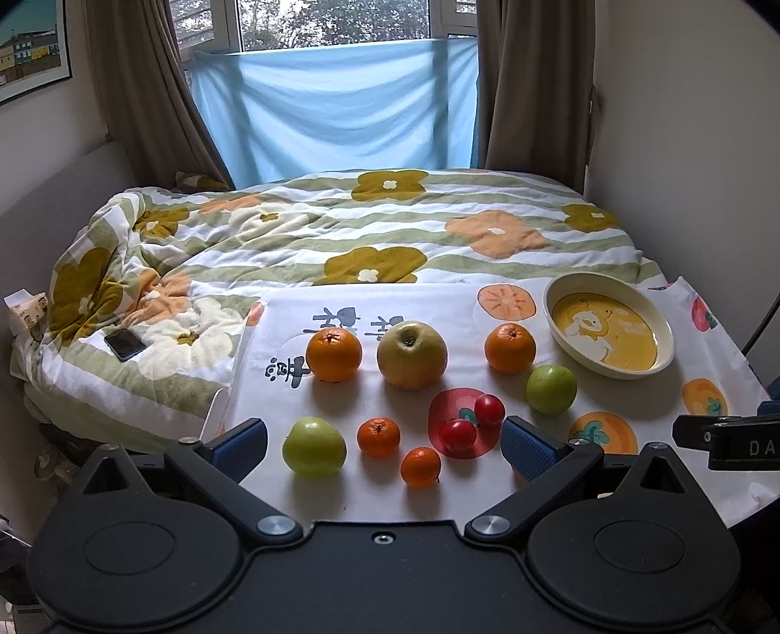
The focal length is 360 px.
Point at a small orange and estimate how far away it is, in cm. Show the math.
Location: (334, 350)
Endpoints: (305, 354), (361, 354)
Span in the image = 361 - 305 = 56 px
Physical span ~ 6.0 cm
Distance = focal length * physical span / span in the image = 360 * 6.0 / 56 = 38.6 cm
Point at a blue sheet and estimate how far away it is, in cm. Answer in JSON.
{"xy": [291, 113], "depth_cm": 141.5}
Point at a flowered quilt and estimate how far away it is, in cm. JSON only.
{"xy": [180, 269], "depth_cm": 97.3}
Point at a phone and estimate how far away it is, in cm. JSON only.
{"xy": [123, 342], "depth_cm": 75.0}
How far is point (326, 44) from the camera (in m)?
1.211
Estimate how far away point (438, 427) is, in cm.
35.5
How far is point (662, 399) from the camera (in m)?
0.350
